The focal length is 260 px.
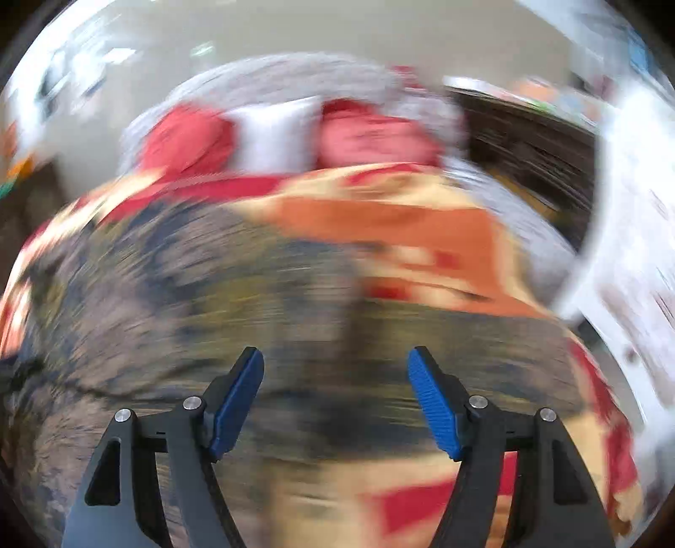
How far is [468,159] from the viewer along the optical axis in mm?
921

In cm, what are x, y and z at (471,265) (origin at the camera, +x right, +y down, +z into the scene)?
(18.6, -2.5, 32.4)

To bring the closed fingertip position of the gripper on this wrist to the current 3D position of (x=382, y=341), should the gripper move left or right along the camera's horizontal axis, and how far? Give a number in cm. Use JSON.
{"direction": "right", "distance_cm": 3.5}

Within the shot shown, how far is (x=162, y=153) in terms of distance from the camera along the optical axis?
1.853 feet

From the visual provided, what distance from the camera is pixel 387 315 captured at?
21.3cm

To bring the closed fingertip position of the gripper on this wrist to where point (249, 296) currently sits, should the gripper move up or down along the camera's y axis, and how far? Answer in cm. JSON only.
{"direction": "up", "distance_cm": 2.6}

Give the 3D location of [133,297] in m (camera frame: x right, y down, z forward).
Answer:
(-0.197, 0.013, 0.193)

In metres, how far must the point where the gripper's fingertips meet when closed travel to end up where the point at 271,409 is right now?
0.072

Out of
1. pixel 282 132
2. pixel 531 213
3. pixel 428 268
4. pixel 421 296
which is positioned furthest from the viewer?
pixel 282 132

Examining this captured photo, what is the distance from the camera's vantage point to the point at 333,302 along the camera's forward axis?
0.218 m

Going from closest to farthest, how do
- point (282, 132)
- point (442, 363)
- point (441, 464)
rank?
point (441, 464) → point (442, 363) → point (282, 132)

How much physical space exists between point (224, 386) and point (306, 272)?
0.524 ft

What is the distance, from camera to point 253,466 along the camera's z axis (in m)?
0.133

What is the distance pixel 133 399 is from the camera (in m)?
0.142

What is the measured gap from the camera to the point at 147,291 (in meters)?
0.196

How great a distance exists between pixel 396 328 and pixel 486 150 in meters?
1.024

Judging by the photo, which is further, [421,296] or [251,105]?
[251,105]

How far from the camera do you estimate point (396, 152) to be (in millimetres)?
652

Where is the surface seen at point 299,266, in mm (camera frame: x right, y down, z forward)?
(-34, -16, 234)

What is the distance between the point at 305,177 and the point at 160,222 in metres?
0.255

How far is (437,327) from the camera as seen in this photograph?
0.212 meters

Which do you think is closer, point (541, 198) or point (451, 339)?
point (451, 339)

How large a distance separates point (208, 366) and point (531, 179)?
0.999 metres

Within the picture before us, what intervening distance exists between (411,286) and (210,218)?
22.6 cm

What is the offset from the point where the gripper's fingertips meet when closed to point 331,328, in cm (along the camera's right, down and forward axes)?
(-0.6, 0.0, 7.8)

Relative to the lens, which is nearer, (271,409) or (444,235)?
(271,409)

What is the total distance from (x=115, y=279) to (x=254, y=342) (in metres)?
0.184
